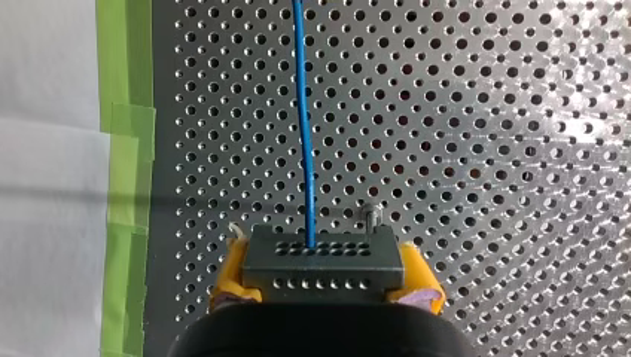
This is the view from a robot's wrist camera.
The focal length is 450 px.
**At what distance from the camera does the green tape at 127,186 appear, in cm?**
40.4 cm

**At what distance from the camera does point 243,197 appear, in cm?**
39.2 cm

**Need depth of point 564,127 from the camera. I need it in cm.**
35.0 cm

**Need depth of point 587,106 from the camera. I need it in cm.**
34.5 cm

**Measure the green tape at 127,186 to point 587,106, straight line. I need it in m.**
0.387 m

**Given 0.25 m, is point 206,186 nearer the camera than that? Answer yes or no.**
No

